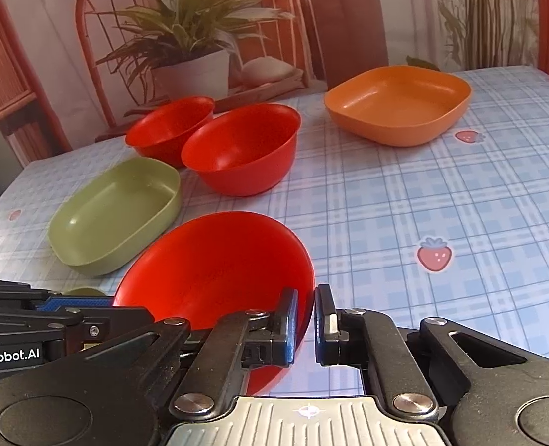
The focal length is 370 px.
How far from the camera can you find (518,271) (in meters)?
0.21

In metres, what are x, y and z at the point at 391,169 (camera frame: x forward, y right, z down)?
(0.327, 0.106, -0.049)

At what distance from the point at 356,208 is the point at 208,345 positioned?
0.791 ft

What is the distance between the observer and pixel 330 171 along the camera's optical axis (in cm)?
34.9

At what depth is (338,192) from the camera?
1.067 ft

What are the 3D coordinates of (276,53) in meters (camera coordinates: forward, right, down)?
(0.580, -0.001, -0.283)

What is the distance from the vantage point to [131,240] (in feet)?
1.00

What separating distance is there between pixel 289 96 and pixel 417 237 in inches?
17.52

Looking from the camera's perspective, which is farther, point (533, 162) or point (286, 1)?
point (286, 1)

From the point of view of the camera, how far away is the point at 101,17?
52.7 centimetres

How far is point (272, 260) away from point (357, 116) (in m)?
0.28

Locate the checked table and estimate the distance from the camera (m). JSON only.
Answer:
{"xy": [546, 233], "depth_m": 0.225}

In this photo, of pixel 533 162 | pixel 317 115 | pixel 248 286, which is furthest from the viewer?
pixel 317 115

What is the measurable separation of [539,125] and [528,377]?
375mm

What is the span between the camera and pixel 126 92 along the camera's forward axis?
634mm

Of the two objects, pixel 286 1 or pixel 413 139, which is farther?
pixel 286 1

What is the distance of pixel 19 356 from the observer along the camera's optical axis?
10.9cm

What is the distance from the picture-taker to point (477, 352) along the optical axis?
72mm
